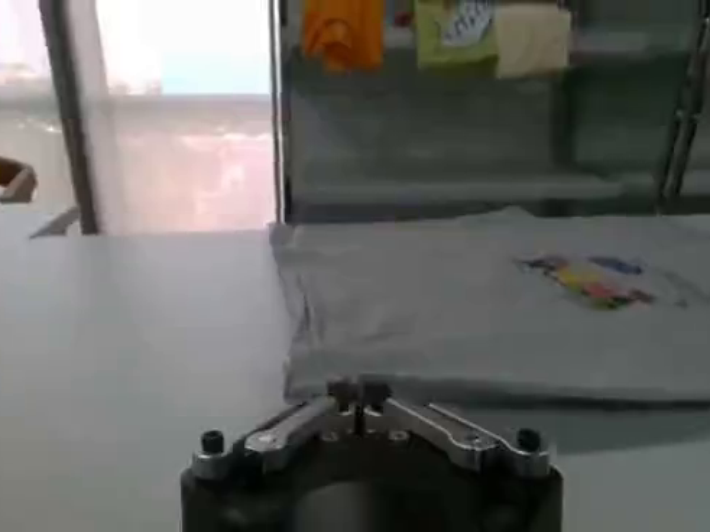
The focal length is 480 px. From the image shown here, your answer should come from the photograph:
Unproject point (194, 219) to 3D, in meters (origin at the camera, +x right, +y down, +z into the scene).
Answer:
(-0.597, -0.174, 1.739)

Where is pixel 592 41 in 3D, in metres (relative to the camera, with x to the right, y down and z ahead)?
(0.577, -0.549, 1.202)

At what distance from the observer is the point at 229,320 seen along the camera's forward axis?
0.40 metres

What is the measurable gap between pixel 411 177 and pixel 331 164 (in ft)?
0.89

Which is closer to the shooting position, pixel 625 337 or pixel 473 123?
pixel 625 337

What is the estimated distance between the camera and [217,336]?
1.215 ft

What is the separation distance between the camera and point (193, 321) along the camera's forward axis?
1.288ft

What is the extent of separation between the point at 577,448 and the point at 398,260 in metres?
0.30

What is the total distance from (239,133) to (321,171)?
458 millimetres

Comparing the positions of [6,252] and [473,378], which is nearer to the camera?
[473,378]

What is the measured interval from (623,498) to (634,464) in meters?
0.03

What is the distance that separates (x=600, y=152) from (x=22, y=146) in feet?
6.34

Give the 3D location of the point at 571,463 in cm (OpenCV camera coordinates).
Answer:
(11.4, 10.5, 25.7)

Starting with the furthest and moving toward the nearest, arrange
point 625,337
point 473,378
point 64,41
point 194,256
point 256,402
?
point 64,41
point 194,256
point 625,337
point 473,378
point 256,402

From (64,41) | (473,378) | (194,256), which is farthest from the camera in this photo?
(64,41)

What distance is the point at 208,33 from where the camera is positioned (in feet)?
5.04

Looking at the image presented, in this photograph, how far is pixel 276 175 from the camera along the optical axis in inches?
60.01

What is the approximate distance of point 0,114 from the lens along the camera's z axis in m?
1.54

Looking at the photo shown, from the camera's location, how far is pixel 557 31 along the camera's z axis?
1162 mm

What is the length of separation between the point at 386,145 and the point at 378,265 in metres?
1.10

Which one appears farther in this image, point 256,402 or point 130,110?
point 130,110

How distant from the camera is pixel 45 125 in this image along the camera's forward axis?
5.169ft

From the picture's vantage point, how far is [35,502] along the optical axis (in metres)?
0.21
